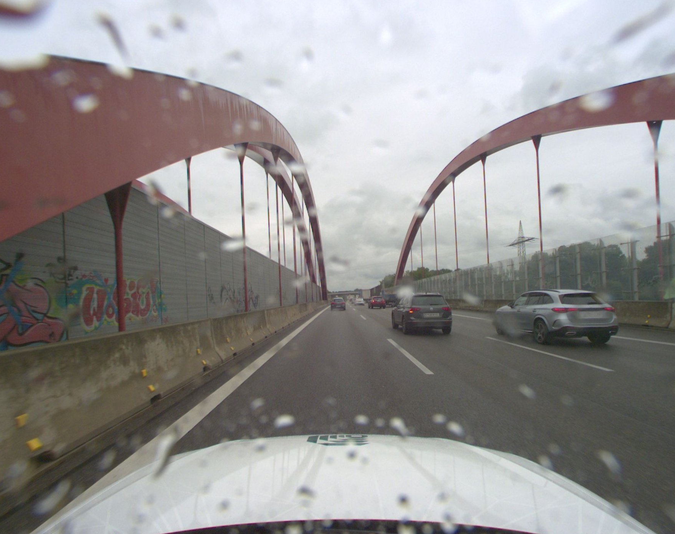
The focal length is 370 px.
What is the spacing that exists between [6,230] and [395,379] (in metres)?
5.88

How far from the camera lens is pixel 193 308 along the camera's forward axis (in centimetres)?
1387

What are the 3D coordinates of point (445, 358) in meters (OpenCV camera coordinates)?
(2.53, 2.12, 8.58)

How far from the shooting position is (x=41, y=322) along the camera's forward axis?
6807mm

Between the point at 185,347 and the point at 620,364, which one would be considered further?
the point at 620,364

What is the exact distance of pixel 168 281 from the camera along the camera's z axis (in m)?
12.0

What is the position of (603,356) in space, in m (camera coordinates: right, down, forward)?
(6.21, 2.09, 8.63)

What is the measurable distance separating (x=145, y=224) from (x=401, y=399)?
9.24 metres

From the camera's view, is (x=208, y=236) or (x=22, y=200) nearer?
(x=22, y=200)

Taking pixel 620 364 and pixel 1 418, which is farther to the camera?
pixel 620 364

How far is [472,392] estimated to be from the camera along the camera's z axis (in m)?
5.62

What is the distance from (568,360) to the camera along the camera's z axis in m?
8.10

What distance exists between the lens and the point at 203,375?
6923 mm

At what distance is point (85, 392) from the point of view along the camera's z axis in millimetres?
3917

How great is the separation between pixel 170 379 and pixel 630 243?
65.8 feet

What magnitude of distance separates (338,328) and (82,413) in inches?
561

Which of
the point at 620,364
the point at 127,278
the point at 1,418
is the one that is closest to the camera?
the point at 1,418

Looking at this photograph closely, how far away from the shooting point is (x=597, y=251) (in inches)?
762

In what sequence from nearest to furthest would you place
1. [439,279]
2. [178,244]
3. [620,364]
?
1. [620,364]
2. [178,244]
3. [439,279]

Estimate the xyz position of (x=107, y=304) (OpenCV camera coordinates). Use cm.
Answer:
(-555, 91, 882)

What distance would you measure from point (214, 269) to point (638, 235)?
63.1 feet

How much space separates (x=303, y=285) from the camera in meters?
55.0

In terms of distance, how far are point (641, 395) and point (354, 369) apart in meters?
4.67
